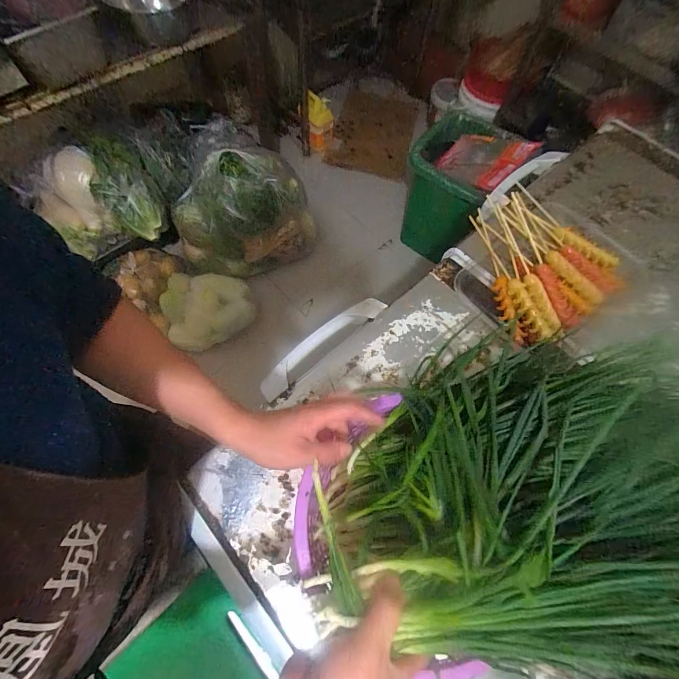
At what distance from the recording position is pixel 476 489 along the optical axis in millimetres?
356

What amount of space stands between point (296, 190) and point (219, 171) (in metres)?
0.459

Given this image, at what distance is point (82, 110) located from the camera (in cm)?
136.6

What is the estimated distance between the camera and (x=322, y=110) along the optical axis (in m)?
2.260

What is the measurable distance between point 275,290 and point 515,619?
1.775m

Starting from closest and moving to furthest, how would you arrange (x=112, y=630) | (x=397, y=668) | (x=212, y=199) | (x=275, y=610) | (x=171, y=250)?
(x=397, y=668) → (x=112, y=630) → (x=275, y=610) → (x=212, y=199) → (x=171, y=250)

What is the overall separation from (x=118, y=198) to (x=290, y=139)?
1.459 m

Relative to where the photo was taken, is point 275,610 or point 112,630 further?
point 275,610

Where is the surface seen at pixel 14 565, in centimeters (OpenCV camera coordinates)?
(-19.7, 13.7, 20.6)

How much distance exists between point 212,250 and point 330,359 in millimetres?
1370

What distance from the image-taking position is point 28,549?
0.700ft

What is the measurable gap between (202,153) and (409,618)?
1743 mm

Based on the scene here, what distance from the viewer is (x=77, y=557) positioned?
0.824 ft

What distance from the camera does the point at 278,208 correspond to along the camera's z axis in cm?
168.1

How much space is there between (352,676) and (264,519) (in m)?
0.323

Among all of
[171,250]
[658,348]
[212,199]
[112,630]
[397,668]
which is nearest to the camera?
[397,668]

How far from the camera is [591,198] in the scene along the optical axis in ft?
2.800

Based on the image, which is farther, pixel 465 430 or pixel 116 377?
pixel 465 430

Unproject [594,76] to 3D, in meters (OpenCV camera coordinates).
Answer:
(0.995, -1.029, 1.333)

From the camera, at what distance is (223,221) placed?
67.16 inches

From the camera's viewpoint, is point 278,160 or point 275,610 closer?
point 275,610

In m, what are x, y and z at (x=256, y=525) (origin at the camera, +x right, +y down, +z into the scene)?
(-0.134, 0.301, 0.551)

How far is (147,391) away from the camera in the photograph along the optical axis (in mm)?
382
